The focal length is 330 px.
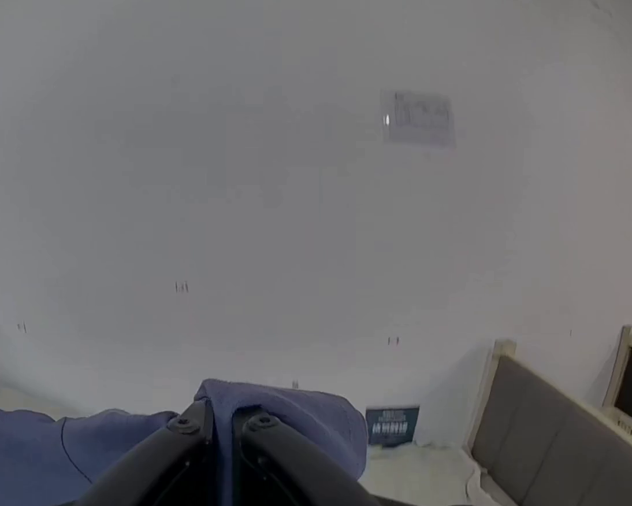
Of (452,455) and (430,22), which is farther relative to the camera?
(430,22)

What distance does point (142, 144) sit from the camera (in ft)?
2.763

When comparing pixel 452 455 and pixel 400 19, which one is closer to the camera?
pixel 452 455

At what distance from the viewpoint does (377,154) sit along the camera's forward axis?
904 mm

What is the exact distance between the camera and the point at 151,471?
2.22 inches

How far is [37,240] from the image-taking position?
0.823 metres

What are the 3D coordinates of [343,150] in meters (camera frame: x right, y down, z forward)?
(0.085, -0.283, 0.896)

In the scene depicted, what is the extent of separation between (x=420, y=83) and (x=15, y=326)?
5.325ft

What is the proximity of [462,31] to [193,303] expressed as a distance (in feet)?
4.095

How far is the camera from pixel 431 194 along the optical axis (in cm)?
92.3

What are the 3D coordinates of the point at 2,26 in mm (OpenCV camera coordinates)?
(-1281, -1064, 737)

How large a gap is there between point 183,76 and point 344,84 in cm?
47.8

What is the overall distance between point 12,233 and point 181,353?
2.536ft

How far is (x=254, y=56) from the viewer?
2.814ft

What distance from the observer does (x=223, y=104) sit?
859 mm

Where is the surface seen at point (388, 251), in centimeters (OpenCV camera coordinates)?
(20.5, -0.5, 92.1)

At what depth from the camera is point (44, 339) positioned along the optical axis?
838 millimetres

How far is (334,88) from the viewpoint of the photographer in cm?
88.4

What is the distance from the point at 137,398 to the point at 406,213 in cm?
100.1

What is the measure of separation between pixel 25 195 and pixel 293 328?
1025mm
